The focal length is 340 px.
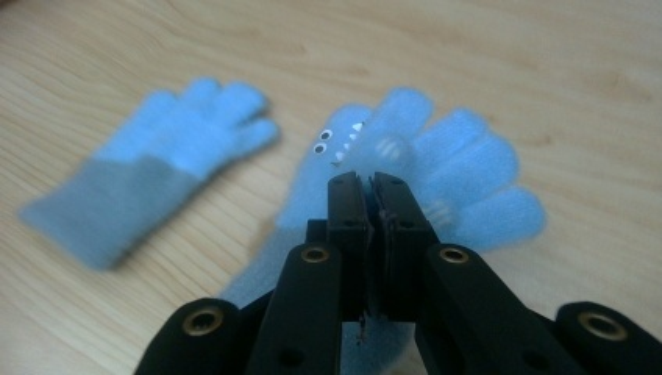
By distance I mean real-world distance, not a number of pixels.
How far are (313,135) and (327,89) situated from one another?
0.125ft

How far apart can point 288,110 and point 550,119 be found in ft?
0.52

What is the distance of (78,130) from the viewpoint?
21.0cm

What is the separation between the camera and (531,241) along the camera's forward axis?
165mm

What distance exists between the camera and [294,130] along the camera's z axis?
8.06 inches

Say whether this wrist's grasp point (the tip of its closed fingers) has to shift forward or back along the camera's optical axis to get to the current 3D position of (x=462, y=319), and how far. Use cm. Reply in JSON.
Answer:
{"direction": "back", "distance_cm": 5.8}

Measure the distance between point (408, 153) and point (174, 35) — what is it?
21.5 cm

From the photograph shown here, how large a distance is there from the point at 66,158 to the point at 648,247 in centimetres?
31.5

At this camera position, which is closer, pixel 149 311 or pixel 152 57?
pixel 149 311

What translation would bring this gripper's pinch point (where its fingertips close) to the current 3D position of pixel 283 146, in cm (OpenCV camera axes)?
(-3.6, -3.1, 8.7)

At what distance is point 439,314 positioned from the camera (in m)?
0.06

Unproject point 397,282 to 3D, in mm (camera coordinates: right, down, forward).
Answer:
(15, 22, 78)

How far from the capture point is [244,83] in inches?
8.47

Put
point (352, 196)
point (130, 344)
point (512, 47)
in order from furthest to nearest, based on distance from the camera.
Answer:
1. point (512, 47)
2. point (130, 344)
3. point (352, 196)

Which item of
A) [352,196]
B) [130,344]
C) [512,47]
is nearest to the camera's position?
[352,196]

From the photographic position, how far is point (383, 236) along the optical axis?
83 mm

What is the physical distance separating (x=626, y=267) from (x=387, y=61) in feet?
0.58

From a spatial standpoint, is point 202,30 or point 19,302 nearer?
point 19,302

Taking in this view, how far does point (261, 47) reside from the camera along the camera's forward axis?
0.800ft

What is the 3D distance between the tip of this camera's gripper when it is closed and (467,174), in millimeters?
47

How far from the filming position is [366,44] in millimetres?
243

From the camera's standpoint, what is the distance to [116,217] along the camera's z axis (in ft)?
0.53

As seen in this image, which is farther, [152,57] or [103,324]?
[152,57]

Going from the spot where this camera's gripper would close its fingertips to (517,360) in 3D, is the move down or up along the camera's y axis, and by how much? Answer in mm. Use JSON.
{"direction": "down", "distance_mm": 17}

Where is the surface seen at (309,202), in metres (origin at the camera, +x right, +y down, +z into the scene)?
(-0.009, 0.007, 0.153)

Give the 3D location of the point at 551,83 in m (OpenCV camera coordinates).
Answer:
(0.143, -0.067, 0.218)
